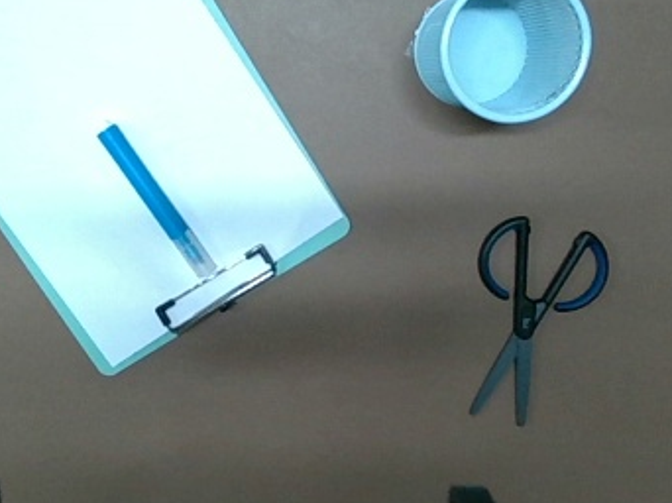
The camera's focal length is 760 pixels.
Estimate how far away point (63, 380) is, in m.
0.585
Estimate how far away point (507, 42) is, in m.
0.535
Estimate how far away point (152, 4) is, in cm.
53.4
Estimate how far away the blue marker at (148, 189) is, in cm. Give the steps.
True size ≈ 12.9 cm
Edges: (106, 130), (210, 275)
Size in the image = √((210 − 106)² + (275 − 130)²) = 178 px
Distance from the camera = focal length × true size ÷ size in the image = 760 × 12.9 ÷ 178 = 55.1 cm
